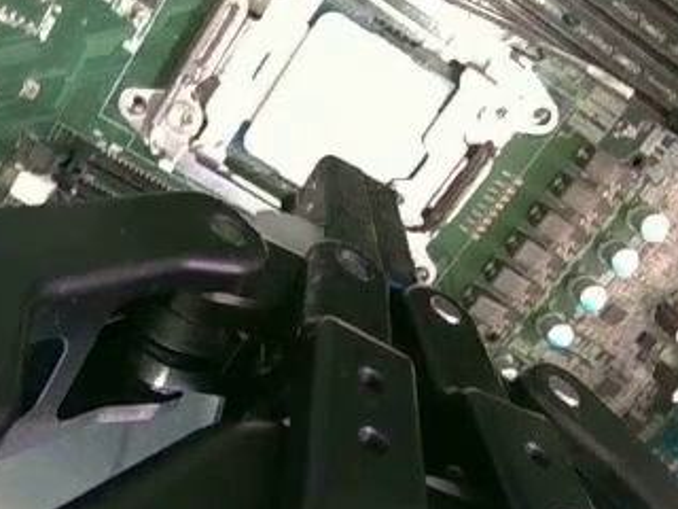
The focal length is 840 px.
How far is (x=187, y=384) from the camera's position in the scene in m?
0.110

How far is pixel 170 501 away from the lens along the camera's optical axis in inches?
2.89

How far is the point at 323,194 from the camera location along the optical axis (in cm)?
15.0

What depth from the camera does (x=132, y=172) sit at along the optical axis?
229mm

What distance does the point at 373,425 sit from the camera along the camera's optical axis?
86 mm

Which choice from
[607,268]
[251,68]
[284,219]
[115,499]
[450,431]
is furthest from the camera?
[607,268]

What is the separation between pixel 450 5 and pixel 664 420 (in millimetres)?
156

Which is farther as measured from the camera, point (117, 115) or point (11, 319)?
point (117, 115)

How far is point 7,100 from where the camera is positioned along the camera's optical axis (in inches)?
8.70

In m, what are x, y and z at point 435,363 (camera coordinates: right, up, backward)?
(0.013, -0.014, -0.111)

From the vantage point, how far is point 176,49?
220mm

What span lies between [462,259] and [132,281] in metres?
0.169

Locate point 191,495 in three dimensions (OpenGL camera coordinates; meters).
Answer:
(-0.013, -0.022, -0.075)

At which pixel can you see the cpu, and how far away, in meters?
(354,100), 0.221 meters

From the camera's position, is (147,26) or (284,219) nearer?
(284,219)

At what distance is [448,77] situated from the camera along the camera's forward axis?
224 millimetres

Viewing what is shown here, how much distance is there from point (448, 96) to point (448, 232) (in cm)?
4.3
